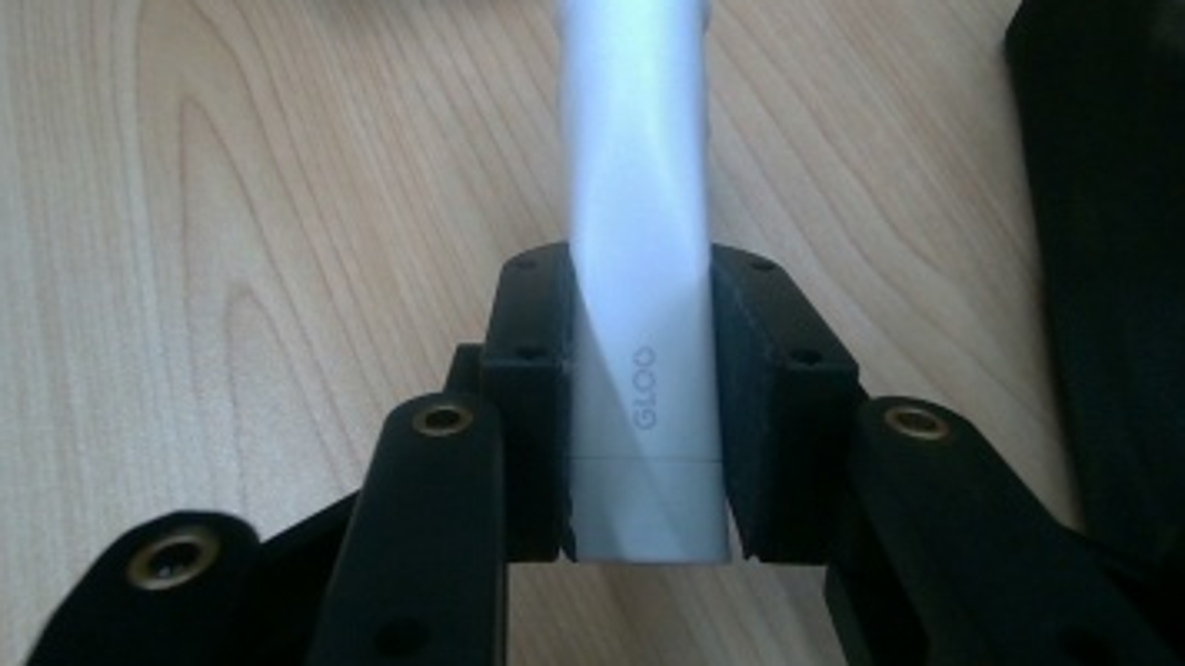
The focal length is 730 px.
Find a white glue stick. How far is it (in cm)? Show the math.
Location: (630, 8)
Edges: (574, 261), (707, 258)
Size in pixels = sqrt((707 - 574)^2 + (261 - 258)^2) = 133 px
Actual size ≈ 1.7 cm
Distance = focal length * actual size / size in pixels = 730 * 1.7 / 133 = 9.3 cm
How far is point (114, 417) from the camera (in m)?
0.125
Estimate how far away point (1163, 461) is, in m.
0.123
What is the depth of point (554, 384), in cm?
7.6
